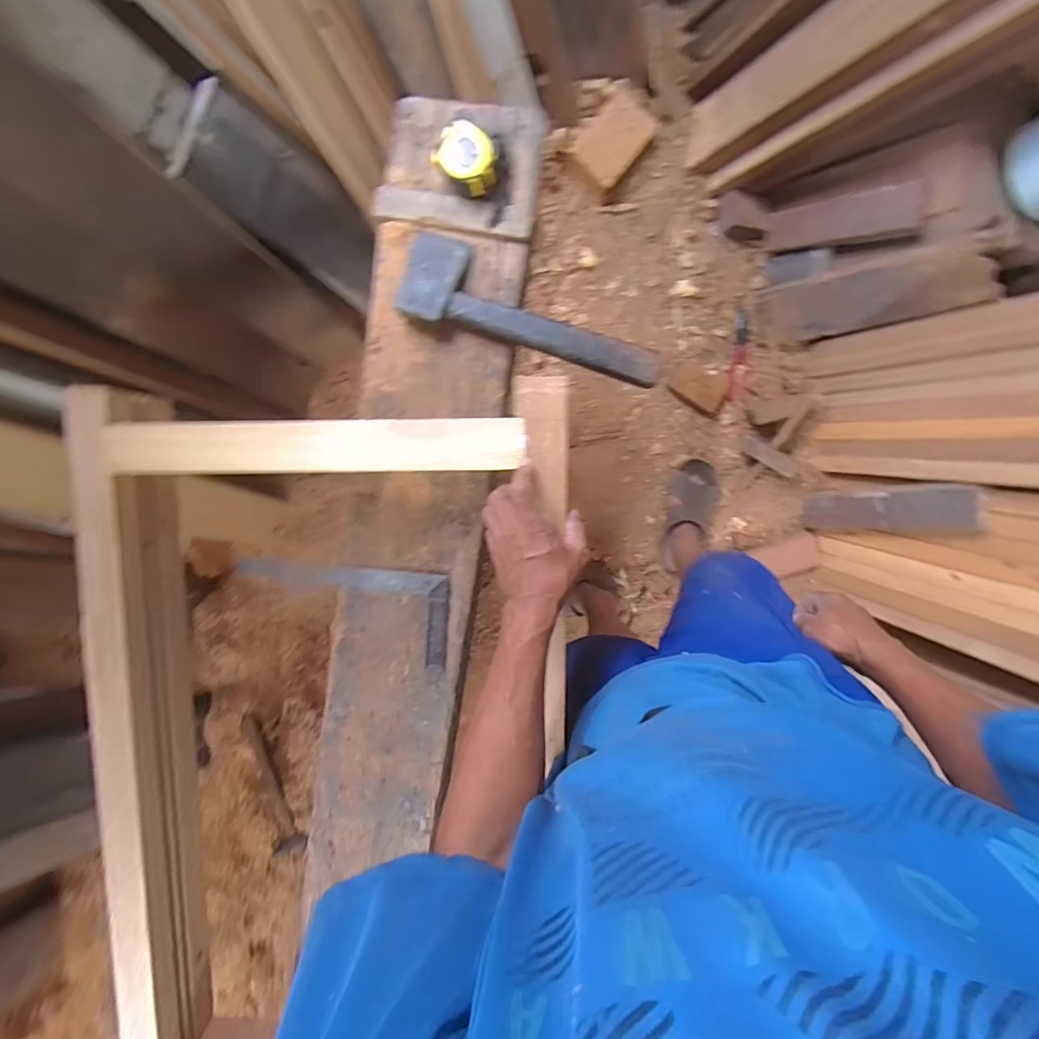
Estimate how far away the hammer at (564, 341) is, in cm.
62.4
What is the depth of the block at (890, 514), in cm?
107.3
